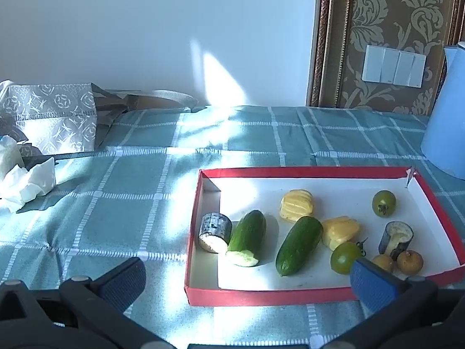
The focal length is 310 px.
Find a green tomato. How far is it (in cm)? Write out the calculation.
Pixel: (347, 251)
Edge pixels: (333, 271), (355, 243)
Size in pixels = sqrt((355 - 333)**2 + (271 - 243)**2) = 36 px
True size ~ 3.6 cm
Distance from the camera = focal length * true size / size in pixels = 310 * 3.6 / 36 = 31.0 cm
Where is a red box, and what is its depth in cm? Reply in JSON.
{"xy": [231, 191], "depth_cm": 42.1}
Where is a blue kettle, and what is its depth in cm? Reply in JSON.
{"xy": [463, 134], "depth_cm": 44.3}
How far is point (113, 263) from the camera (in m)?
0.315
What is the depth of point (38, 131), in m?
0.452
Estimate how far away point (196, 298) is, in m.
0.272
